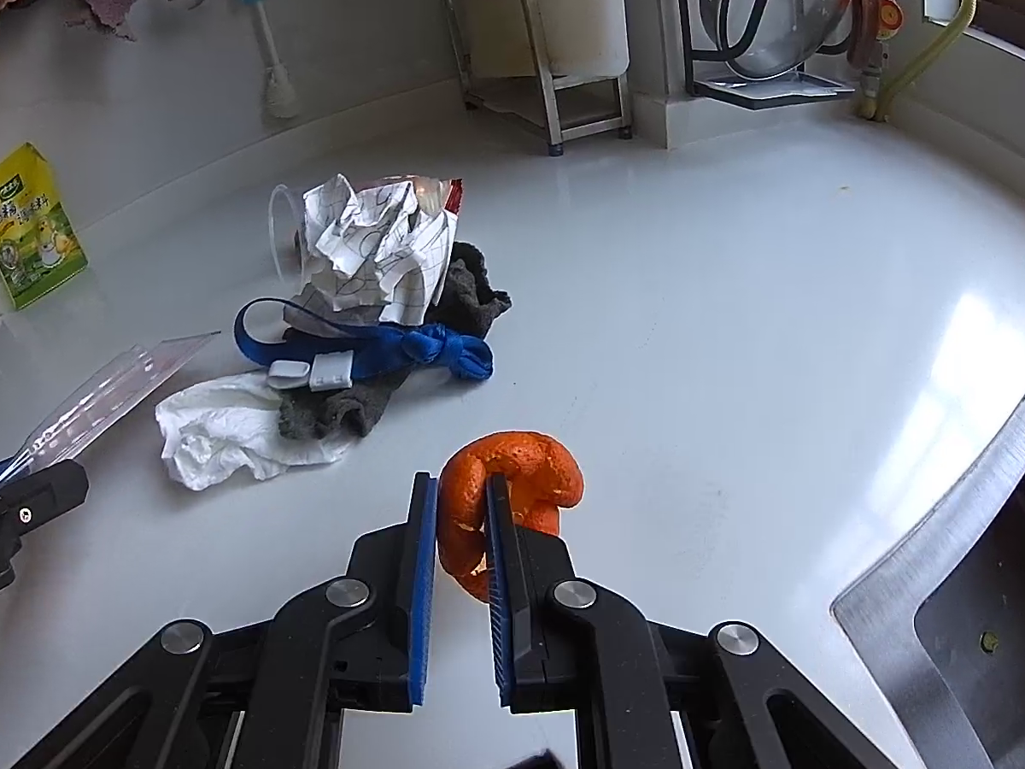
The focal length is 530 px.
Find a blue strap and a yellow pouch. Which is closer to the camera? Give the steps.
Blue strap: at (384, 349), depth ≈ 21.2 cm
Yellow pouch: at (28, 237), depth ≈ 45.5 cm
Depths: 21.2 < 45.5
Closer to the camera: blue strap
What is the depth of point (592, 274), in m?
0.270
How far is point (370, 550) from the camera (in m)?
0.091
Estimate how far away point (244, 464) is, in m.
0.204
